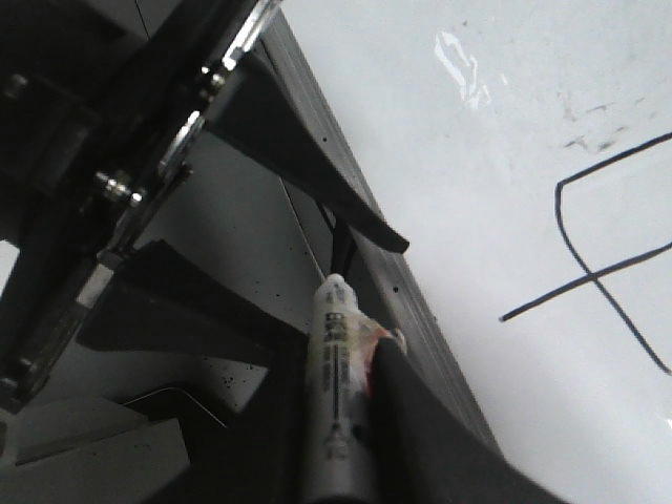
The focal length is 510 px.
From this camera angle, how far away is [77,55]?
12.3 centimetres

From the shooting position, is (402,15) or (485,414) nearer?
(485,414)

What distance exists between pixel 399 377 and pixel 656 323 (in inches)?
5.74

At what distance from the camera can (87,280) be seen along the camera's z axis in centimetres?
13.4

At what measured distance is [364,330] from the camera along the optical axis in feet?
0.470

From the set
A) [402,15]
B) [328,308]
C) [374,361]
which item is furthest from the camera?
[402,15]

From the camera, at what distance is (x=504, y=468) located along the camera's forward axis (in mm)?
68

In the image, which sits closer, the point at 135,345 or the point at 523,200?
the point at 135,345

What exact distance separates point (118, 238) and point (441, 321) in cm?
15.2

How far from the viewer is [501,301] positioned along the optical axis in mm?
227

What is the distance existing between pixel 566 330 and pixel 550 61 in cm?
11.3

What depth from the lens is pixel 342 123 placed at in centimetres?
28.6

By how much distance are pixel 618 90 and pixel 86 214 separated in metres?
0.196

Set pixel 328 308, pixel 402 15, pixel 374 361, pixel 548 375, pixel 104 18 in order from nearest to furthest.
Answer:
pixel 374 361, pixel 104 18, pixel 328 308, pixel 548 375, pixel 402 15

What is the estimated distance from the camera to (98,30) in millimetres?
128

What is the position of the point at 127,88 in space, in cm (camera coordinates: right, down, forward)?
(-5.3, -3.8, 12.8)

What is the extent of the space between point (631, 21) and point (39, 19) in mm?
204

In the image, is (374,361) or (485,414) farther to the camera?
(485,414)

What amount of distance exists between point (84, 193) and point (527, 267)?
172 mm

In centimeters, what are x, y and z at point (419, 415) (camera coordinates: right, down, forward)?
(1.3, 2.8, 8.2)

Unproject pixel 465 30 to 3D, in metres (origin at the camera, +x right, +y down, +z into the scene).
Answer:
(0.059, -0.099, 0.243)

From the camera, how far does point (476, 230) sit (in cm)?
23.6

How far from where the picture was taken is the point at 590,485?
0.203 metres
